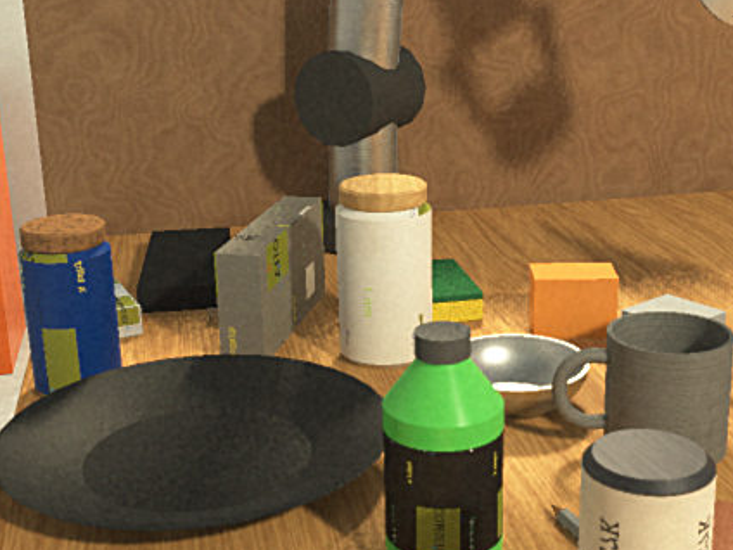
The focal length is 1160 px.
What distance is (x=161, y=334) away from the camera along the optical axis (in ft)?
3.238

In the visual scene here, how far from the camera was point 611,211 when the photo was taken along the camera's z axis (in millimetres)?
1327

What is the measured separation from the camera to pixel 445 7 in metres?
1.283

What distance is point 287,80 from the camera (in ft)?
4.187

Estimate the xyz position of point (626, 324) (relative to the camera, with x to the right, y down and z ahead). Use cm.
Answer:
(17.4, 3.3, 77.1)

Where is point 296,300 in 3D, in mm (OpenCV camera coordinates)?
(-60, 21, 988)

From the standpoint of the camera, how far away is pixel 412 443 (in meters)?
0.595

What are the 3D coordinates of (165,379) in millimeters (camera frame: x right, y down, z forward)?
(-148, 77, 852)

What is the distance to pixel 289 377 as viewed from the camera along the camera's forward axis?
846 mm

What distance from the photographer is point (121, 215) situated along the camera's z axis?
1.288 metres

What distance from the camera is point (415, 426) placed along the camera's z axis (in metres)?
0.591

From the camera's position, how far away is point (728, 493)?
69.9 cm
